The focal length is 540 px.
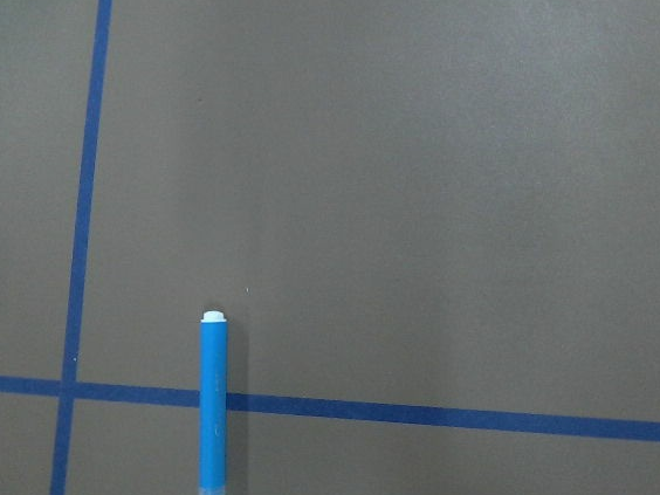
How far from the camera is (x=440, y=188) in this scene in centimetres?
31.4

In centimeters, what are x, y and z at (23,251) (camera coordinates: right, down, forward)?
(-19.9, 0.2, 35.7)

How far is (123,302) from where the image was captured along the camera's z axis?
13.39 inches

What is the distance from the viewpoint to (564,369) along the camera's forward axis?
291 millimetres

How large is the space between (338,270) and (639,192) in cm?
17.5

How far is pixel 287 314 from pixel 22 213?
0.19 m

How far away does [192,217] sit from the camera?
1.114ft

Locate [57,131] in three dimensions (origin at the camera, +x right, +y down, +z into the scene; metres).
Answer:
(-0.181, -0.077, 0.364)

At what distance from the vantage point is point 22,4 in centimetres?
38.1

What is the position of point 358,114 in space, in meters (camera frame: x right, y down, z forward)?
(0.018, -0.082, 0.329)

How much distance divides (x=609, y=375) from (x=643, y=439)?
0.119ft

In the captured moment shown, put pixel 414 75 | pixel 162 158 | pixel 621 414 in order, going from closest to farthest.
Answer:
1. pixel 621 414
2. pixel 414 75
3. pixel 162 158

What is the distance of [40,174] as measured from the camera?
36.2cm

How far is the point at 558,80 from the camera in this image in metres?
0.31

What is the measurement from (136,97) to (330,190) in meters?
0.15

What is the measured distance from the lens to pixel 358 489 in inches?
11.94

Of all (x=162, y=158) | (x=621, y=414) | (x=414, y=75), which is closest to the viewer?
(x=621, y=414)

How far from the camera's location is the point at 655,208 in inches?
11.50

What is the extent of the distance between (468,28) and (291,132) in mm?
125

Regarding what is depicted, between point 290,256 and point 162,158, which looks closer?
point 290,256

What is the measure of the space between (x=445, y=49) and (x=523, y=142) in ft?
0.24

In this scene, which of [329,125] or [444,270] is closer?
[444,270]

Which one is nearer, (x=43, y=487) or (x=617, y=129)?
(x=617, y=129)
